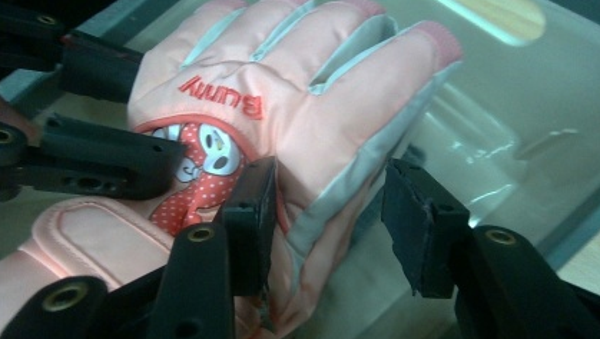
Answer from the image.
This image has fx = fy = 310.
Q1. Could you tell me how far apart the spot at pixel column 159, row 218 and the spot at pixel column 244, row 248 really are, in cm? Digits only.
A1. 3.4

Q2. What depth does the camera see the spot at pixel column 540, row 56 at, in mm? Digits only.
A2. 137

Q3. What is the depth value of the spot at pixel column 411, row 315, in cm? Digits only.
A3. 16.5

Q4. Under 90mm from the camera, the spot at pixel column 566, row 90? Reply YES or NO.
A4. NO

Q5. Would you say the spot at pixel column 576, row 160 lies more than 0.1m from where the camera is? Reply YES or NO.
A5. YES

